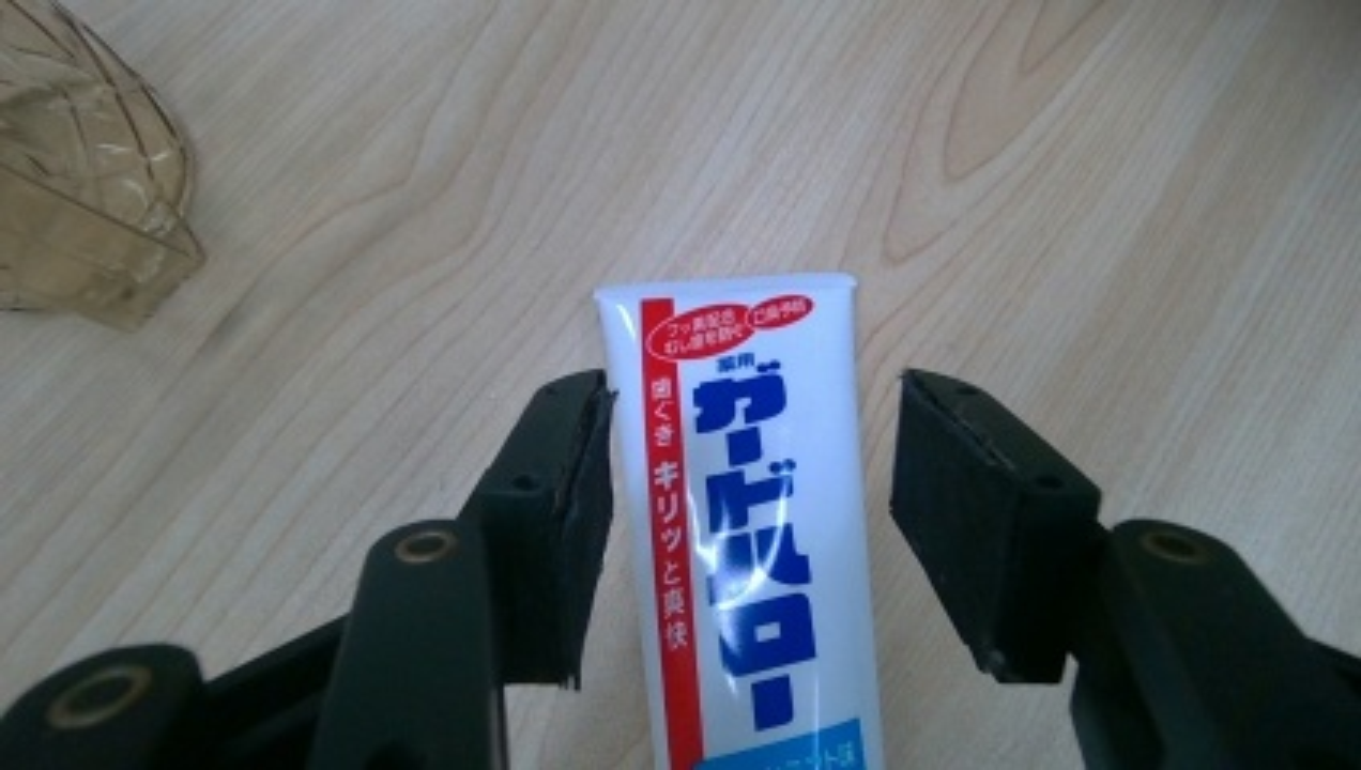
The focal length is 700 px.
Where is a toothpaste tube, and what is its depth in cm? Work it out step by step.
Location: (730, 348)
Opposite edges: (635, 533), (862, 519)
Span in pixels = sqrt((862 - 635)**2 + (533 - 519)**2) = 227 px
Actual span ~ 4.6 cm
Distance from the camera = focal length * actual span / span in pixels = 700 * 4.6 / 227 = 14.2 cm
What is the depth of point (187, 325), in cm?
17.5
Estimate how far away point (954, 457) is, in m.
0.09
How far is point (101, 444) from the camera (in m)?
0.17
